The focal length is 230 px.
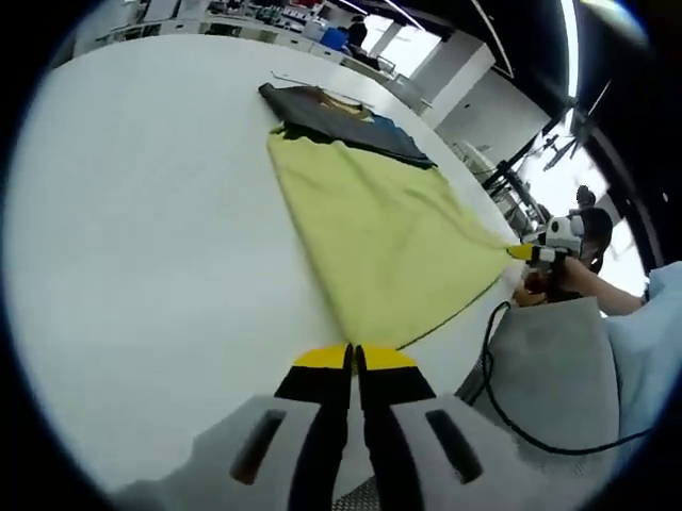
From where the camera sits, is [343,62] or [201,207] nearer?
[201,207]

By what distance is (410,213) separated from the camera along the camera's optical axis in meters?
0.263

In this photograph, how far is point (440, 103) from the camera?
3490mm

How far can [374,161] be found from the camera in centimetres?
29.3

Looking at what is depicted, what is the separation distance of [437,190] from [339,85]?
43.1 centimetres

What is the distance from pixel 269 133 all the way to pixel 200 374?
23.3 cm

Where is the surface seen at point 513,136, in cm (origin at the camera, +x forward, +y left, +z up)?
(336.8, -339.6, 236.9)

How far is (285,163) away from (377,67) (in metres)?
2.979

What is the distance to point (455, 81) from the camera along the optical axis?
118.81 inches

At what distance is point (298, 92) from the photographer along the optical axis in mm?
315

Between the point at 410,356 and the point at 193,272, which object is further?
the point at 410,356

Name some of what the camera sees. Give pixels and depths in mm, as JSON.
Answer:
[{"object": "dark folded garment", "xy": [336, 112], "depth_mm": 337}, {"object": "yellow garment", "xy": [373, 229], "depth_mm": 211}]

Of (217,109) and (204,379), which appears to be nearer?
(204,379)

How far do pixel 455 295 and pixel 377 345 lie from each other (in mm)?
129

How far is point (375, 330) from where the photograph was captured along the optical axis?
153 millimetres

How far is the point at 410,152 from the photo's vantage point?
0.383 meters

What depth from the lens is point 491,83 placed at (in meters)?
3.253

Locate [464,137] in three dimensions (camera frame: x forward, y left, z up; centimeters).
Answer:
(417.2, -254.4, 252.4)
